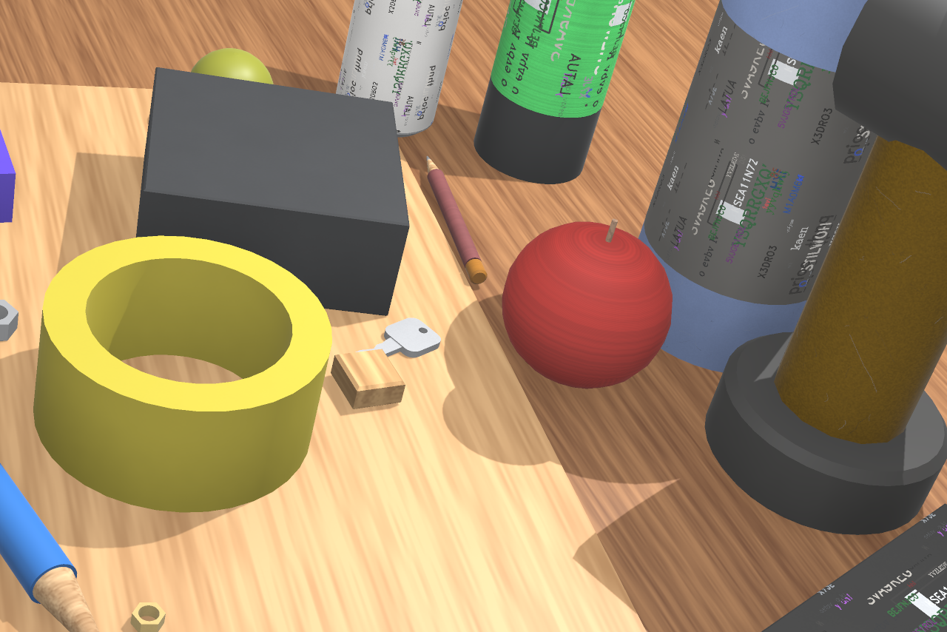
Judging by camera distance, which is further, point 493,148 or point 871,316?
point 493,148

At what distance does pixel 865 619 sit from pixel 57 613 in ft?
0.898

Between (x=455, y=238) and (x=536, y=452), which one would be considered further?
(x=455, y=238)

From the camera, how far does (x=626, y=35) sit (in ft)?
3.329

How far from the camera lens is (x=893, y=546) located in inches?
23.68

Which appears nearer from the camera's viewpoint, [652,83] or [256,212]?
[256,212]

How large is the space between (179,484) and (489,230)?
26.2 cm

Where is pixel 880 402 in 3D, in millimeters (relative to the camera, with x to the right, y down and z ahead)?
(162, 34, 647)

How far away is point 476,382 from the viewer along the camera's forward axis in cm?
69.0

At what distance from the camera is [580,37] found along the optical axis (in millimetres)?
793

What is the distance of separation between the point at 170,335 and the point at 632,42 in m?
0.455

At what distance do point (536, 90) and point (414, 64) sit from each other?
0.062m

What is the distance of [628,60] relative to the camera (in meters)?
0.986

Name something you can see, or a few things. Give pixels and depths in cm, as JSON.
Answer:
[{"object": "block", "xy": [368, 379], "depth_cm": 65.5}]

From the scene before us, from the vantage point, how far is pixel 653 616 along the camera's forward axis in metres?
0.603

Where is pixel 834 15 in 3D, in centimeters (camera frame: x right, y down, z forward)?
(14.2, -11.8, 64.0)

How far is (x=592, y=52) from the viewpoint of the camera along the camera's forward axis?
2.626ft

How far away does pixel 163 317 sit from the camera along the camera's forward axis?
2.118 ft
